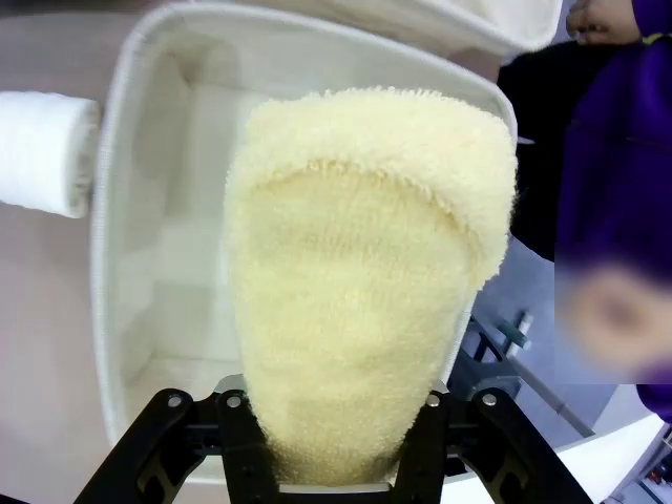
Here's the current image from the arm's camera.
Compared with point [376, 390], is point [197, 339] farther from the camera? Answer yes or no.
Yes

Along the viewing direction, how far away is the yellow towel located at [368, 273]?
That's 80 mm.

For this photo, is point [68, 75] or point [333, 372] closer to the camera?
That's point [333, 372].

Determine the distance from the yellow towel located at [368, 273] to point [68, 75].
Around 293 mm.

Please compare point [377, 476] and point [105, 23] and say which is nearer to the camera.
Point [377, 476] is nearer the lens.

What's the 3D distance point [197, 339] to point [105, 23]?
Approximately 279 mm.

Could you estimate how far point [414, 384] is from the camera?
Its depth is about 91 mm.

What is the true 3D distance from point [414, 384] to point [376, 390]?
About 10 mm apart.

